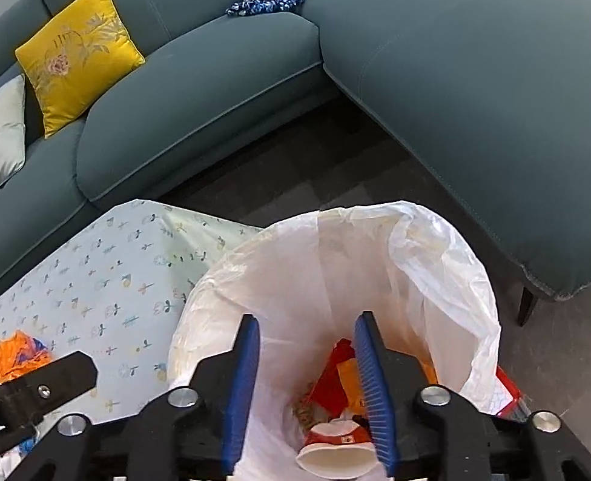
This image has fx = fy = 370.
For this image, determine the depth of the spot at (264, 349). 385 millimetres
Distance of the spot at (553, 22) from the lens? 467 millimetres
Estimate the camera's range to the spot at (399, 13). 643 millimetres
